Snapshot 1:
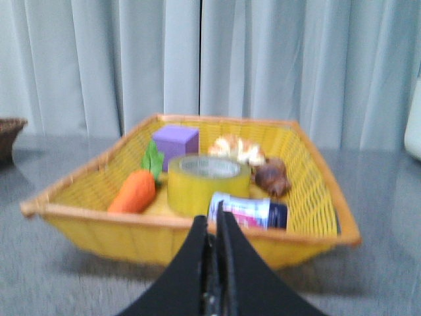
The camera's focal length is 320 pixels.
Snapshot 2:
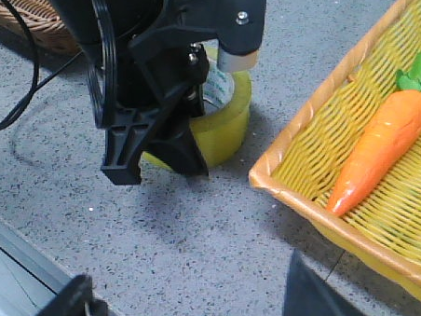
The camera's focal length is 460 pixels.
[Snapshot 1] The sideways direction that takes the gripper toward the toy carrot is left.
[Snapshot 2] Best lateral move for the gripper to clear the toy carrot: left.
